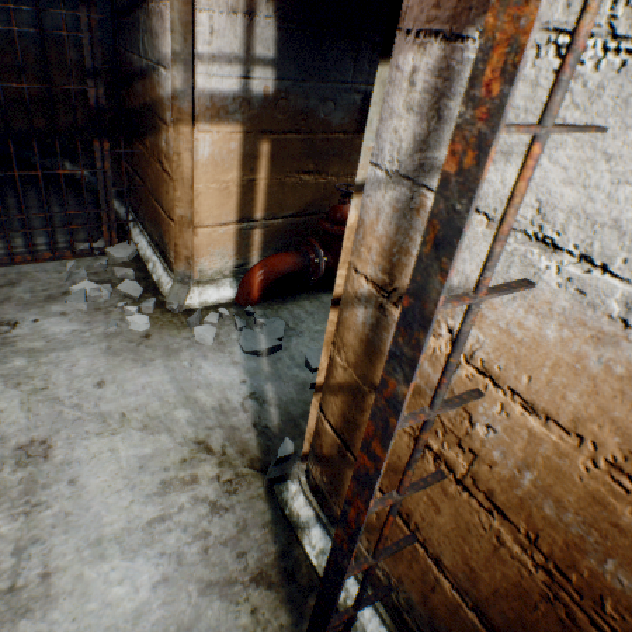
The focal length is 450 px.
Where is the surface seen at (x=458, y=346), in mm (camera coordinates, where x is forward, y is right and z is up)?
(936, 281, -58)

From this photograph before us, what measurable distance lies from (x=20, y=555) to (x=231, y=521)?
33.4 inches

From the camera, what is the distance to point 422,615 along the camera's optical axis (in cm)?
150

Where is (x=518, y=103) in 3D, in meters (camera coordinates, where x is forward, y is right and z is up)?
(0.90, 0.39, 0.42)

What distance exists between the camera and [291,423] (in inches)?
101

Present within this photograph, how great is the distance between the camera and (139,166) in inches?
146

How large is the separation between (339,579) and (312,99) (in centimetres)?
286

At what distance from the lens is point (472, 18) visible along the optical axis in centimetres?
95

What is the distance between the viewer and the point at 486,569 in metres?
1.23

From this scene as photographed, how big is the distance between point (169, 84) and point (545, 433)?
2756 mm

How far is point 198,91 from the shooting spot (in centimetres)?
264

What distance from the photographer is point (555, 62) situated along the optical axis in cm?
83

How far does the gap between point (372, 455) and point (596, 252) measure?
59 centimetres

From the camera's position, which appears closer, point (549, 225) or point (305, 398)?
point (549, 225)

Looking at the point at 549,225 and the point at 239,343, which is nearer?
the point at 549,225

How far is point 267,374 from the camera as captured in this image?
2.88 meters

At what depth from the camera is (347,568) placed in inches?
47.7

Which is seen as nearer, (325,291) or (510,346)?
(510,346)

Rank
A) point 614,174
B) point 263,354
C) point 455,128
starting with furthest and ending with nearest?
point 263,354 > point 614,174 > point 455,128

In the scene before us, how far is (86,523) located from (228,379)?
3.61 ft

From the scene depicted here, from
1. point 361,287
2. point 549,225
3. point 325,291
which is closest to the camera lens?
point 549,225

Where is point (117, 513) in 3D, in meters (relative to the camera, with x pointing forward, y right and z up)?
(1.96, -0.89, -0.87)

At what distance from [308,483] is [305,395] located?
779 millimetres
